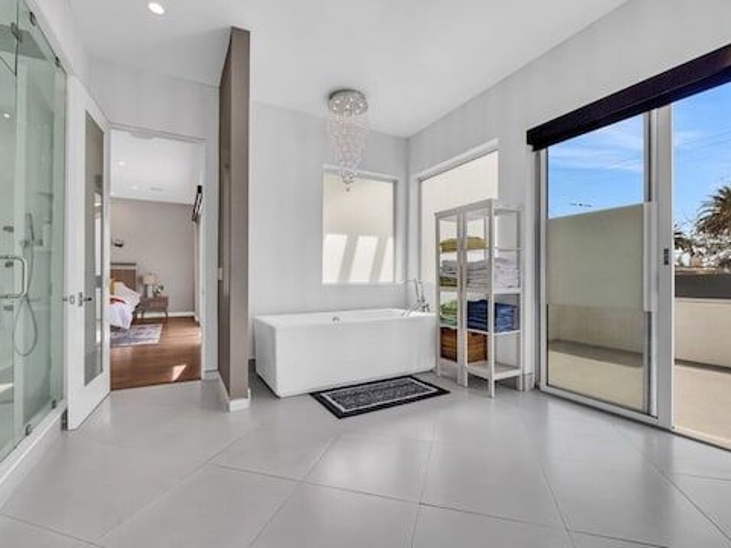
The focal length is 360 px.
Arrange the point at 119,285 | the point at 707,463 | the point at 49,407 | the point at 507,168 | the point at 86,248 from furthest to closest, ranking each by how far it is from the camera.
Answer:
the point at 119,285 > the point at 507,168 > the point at 86,248 > the point at 49,407 > the point at 707,463

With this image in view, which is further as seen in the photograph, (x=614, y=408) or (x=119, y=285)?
(x=119, y=285)

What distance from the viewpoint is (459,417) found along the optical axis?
2.51m

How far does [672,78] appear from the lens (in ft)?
6.98

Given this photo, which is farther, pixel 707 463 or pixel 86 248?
pixel 86 248

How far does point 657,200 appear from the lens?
92.2 inches

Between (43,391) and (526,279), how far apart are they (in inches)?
139

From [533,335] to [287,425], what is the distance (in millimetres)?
2151

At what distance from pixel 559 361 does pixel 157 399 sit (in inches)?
128

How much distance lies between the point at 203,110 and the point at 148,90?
0.47m

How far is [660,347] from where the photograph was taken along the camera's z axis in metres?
2.31

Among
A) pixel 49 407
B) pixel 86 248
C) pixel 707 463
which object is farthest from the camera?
pixel 86 248

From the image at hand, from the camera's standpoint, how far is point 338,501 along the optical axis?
157 centimetres

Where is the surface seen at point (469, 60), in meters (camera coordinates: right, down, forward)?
(0.88, -1.81, 3.07)

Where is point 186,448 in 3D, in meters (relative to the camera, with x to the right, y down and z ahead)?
(-1.01, 0.99, 2.07)

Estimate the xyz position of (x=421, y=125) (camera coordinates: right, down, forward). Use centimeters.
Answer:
(67, -179, 438)

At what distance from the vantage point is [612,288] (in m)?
2.57

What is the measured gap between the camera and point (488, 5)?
2446mm

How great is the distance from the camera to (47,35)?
86.6 inches

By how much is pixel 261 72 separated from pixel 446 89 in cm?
176

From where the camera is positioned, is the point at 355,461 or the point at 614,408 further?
the point at 614,408

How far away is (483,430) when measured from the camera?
91.0 inches

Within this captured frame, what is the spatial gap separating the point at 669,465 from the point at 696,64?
2.17 m
